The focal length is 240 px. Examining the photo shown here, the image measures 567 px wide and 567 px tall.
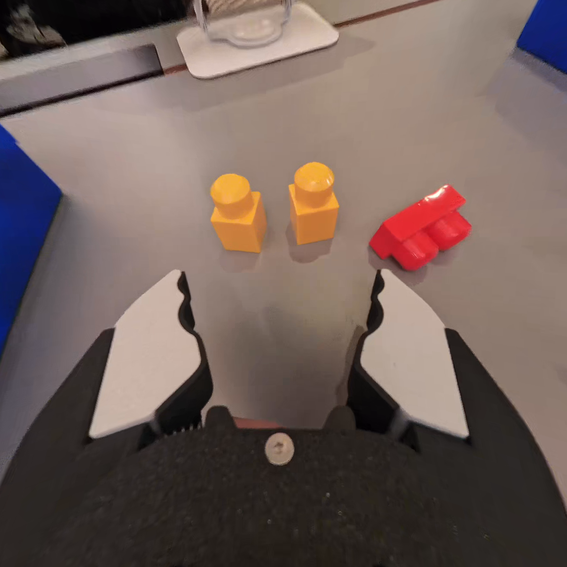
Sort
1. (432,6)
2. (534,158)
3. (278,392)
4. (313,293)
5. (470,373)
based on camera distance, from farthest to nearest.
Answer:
(432,6)
(534,158)
(313,293)
(278,392)
(470,373)

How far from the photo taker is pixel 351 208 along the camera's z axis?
21.6 centimetres

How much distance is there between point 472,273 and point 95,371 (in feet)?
0.75

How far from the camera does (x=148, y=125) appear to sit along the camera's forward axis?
29.1 centimetres

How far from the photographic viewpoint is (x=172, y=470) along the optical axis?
1.80 inches

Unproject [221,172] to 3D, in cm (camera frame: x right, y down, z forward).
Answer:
(-6.5, -11.5, 24.7)

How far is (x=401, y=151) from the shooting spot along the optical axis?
0.24 metres

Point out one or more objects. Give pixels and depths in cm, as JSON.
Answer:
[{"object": "red two-stud block", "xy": [422, 228], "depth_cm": 16.5}]

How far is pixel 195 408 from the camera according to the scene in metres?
0.07

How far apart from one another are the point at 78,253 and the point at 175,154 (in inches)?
5.60

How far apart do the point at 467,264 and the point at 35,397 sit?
0.33 m

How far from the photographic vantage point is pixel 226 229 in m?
0.18

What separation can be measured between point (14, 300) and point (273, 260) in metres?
0.21

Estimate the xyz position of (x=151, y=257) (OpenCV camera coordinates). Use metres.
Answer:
(-0.115, -0.023, 0.207)

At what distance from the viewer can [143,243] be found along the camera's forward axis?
214 mm

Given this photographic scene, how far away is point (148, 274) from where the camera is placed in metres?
0.20

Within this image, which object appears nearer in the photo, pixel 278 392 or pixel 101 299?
pixel 278 392

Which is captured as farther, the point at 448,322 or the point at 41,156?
the point at 41,156
